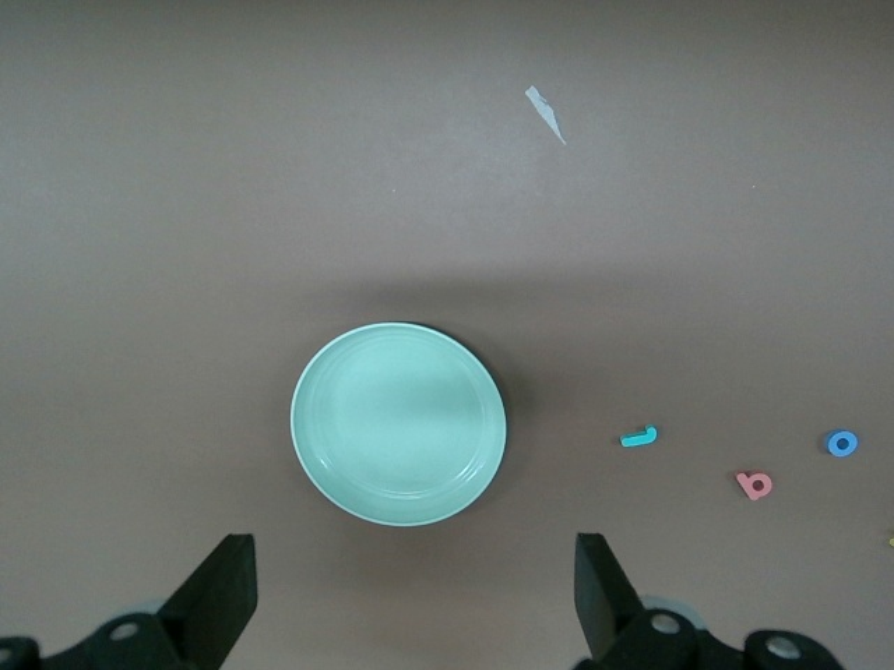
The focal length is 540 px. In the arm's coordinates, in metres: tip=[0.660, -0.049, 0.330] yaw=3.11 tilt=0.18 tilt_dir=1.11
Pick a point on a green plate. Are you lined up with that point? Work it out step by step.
Green plate: at (398, 423)
Spot straight below the gripper: (468, 313)
Offset right in the picture: about -0.067 m
Offset up in the picture: about -0.103 m
Picture right, in the arm's axes = (cos(yaw), sin(yaw)) = (cos(3.11), sin(3.11)) = (-1.000, 0.032)
Picture up, in the arm's axes = (-sin(yaw), cos(yaw)) = (-0.032, -1.000)
Move = offset right * picture right + offset up * picture up = -0.067 * (-1.000, 0.032) + (-0.103) * (-0.032, -1.000) = (0.070, 0.101) m
New position = tip + move = (0.660, -0.049) + (0.070, 0.101) = (0.730, 0.052) m
Length of the move = sqrt(0.070^2 + 0.101^2) = 0.123 m
Lined up (within 0.02 m)? 0.123 >= 0.02, so no
